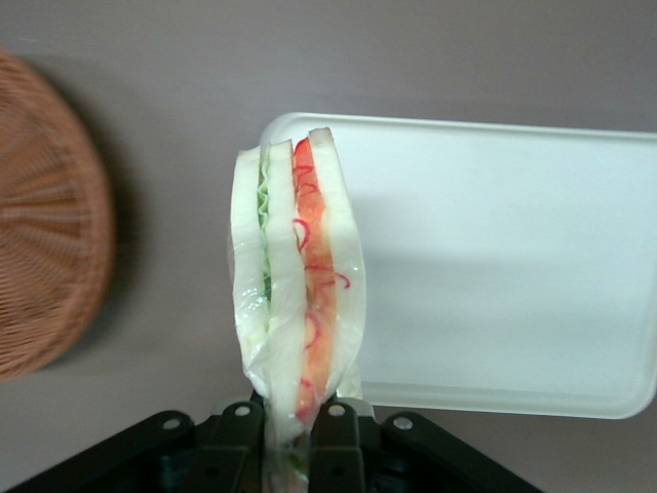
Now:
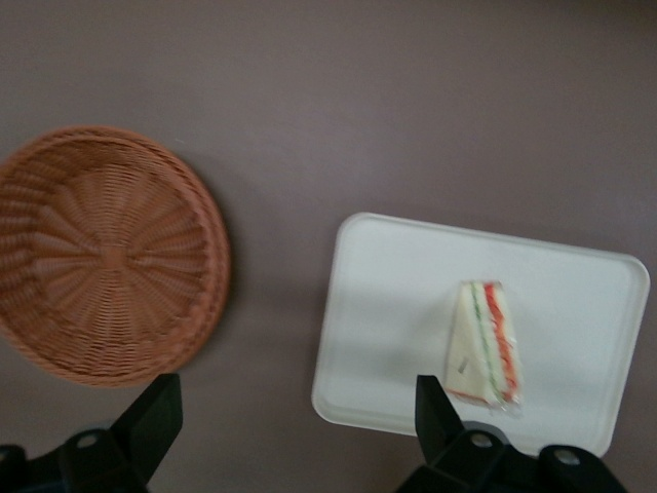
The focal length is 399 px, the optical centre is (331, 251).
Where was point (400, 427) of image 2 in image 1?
[377, 397]
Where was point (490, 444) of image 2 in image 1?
on the gripper
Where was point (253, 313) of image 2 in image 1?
[166, 269]
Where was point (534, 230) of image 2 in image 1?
[534, 113]
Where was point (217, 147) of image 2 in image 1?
[79, 43]
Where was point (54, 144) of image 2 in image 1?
out of view
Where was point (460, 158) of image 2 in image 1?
[421, 19]
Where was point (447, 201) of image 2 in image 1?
[408, 85]
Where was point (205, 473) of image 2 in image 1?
hidden
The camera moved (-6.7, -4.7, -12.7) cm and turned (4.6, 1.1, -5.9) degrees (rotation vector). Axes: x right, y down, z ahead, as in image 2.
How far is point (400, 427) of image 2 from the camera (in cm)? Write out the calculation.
In image 1: (377, 397)
Lens distortion: small
With the camera's turn undone = (377, 397) rotated by (-4.6, -1.1, 5.9) degrees = (353, 438)
Disparity in x = 353 - 400 = -47 px
Pixels from centre = 353 - 331 = 22 px
Depth = (focal length * move right - pixels from centre * move ahead) / disparity = (399 * (-6.7) - 22 * (-12.7)) / (-47) = (-2673.3 - (-279.4)) / (-47) = -2393.9 / (-47) = 50.9 cm
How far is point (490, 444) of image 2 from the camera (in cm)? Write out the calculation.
In image 1: it moves with the camera, so can't triangulate
Estimated depth: about 10.1 cm
